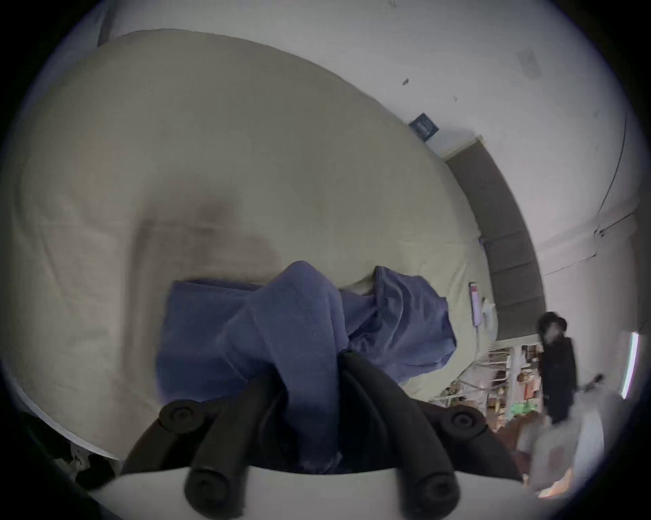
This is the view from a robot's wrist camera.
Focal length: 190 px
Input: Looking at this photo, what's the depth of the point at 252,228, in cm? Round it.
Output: 19 cm
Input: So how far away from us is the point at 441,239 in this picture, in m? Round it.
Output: 0.48 m
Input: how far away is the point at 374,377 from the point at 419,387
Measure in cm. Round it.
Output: 33 cm
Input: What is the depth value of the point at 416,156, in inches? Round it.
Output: 25 in
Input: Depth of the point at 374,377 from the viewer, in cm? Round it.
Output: 7 cm
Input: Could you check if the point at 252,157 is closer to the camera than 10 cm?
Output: No
